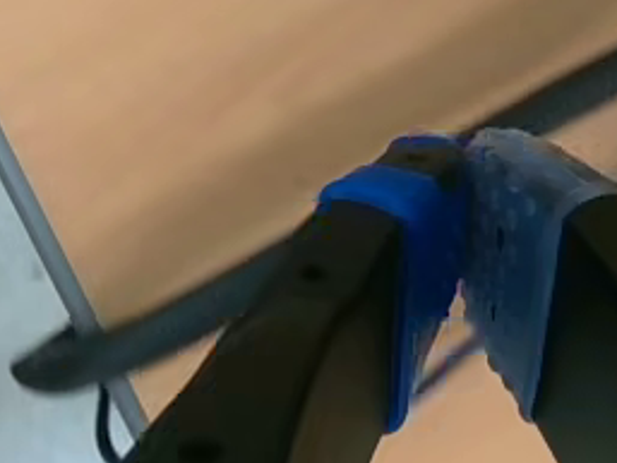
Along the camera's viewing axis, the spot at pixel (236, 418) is 7.5 cm out.
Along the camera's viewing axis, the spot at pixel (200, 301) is 28.1 cm out.
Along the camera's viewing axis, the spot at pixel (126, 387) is 31.3 cm out.
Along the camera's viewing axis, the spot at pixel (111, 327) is 29.5 cm out.
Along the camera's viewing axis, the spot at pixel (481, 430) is 31.9 cm out.
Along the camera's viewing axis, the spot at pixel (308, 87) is 29.8 cm out.
